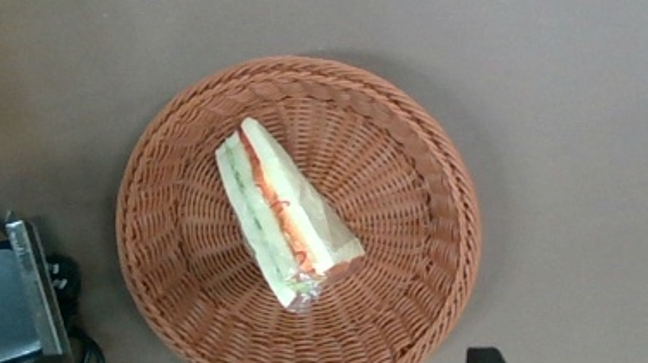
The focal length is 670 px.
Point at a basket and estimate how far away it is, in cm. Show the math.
Pixel: (359, 138)
Edges: (118, 229), (479, 229)
Size in pixels = 479 - 118 = 361 px
True size ≈ 29.0 cm
Distance from the camera = focal length * true size / size in pixels = 670 * 29.0 / 361 = 53.8 cm
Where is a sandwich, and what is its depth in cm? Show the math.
Pixel: (297, 238)
Edges: (244, 237), (310, 184)
Size in pixels = sqrt((310 - 244)^2 + (237 - 184)^2) = 85 px
True size ≈ 6.4 cm
Distance from the camera = focal length * true size / size in pixels = 670 * 6.4 / 85 = 50.4 cm
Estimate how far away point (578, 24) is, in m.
0.55
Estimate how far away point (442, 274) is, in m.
0.56
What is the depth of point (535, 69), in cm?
55.5
